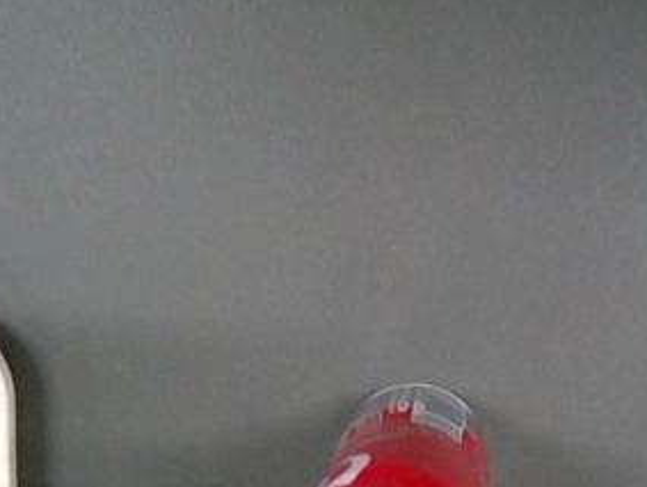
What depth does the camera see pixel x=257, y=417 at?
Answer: 12.5 in
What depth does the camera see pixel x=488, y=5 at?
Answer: 11.9 in
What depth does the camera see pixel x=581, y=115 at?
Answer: 11.8 in
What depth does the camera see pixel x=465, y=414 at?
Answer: 11.6 in
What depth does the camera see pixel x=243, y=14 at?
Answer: 12.3 in
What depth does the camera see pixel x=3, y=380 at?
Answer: 12.8 in
